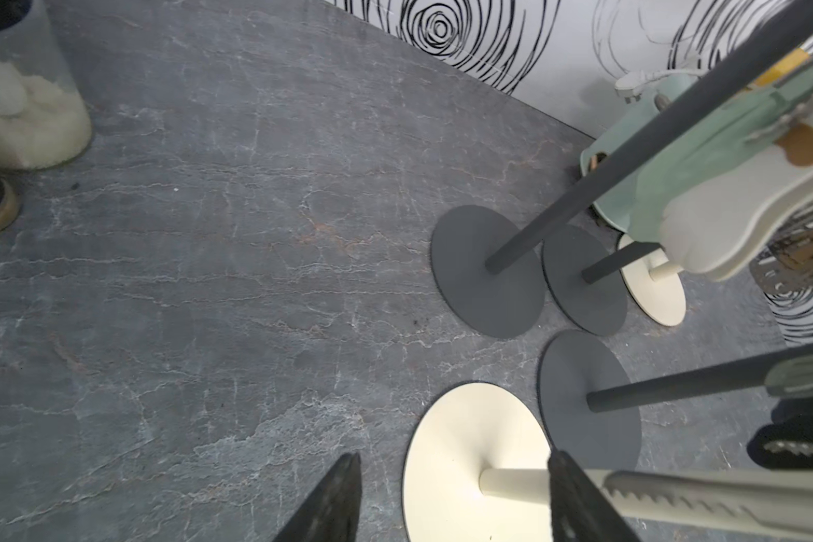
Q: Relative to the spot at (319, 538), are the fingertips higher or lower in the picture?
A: higher
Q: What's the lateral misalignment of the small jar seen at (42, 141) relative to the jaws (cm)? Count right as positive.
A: -24.1
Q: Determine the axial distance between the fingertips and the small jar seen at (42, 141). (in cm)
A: 15.1
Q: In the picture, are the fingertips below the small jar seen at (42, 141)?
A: yes
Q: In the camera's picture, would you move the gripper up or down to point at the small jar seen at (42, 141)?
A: up
